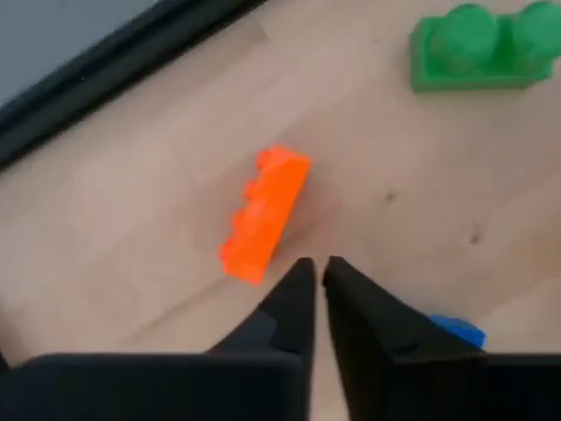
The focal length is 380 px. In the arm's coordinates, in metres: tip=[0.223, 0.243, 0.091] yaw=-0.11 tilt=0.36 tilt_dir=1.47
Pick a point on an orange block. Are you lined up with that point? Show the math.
Orange block: at (267, 213)
Spot straight below the gripper: (304, 250)
Gap right in the image: about -0.019 m
Gap up in the image: about 0.020 m
Image right, in the arm's axes = (cos(yaw), sin(yaw)) = (cos(-0.11), sin(-0.11)) = (0.994, -0.110)
Image up, in the arm's axes = (-sin(yaw), cos(yaw)) = (0.110, 0.994)
Move = gap right * image right + gap up * image up = -0.019 * (0.994, -0.110) + 0.020 * (0.110, 0.994) = (-0.017, 0.022) m
Goal = tip + move = (0.223, 0.243) + (-0.017, 0.022) = (0.206, 0.265) m
Length of the move = sqrt((-0.017)^2 + 0.022^2) = 0.028 m
Lined up (within 0.02 m)? 0.028 >= 0.02, so no
